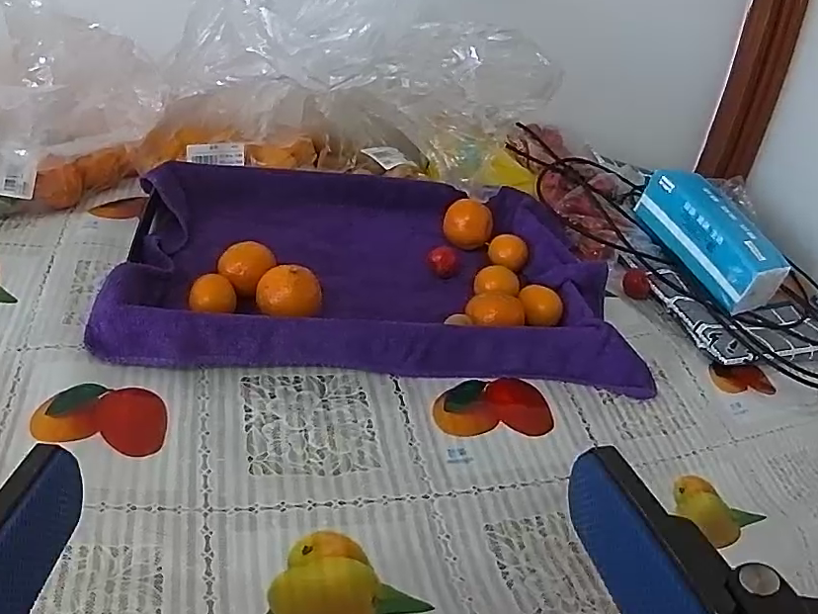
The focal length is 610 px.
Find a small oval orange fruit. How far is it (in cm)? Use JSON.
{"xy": [288, 291], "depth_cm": 39.4}
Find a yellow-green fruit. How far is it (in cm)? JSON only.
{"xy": [322, 598], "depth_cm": 26.1}
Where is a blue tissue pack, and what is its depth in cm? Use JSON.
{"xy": [711, 237], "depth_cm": 48.4}
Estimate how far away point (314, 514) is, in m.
0.30
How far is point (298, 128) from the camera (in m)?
0.53
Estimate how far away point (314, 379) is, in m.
0.38
